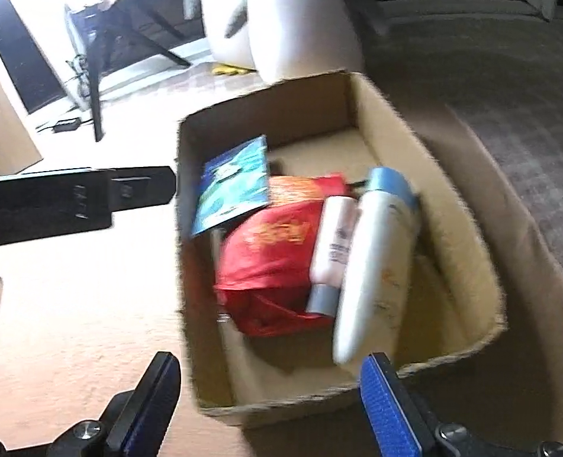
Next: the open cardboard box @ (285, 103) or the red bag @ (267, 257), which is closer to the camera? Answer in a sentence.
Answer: Depth-wise, of the open cardboard box @ (285, 103) and the red bag @ (267, 257), the nearer is the red bag.
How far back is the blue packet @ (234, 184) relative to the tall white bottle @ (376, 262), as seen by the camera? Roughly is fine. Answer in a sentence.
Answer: Behind the tall white bottle @ (376, 262), at a greater camera distance, sits the blue packet @ (234, 184), by 9 centimetres.
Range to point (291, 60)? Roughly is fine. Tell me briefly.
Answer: Looking through the camera, point (291, 60) is about 34 centimetres away.
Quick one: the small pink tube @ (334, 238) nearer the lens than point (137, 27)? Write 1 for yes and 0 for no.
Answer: 1
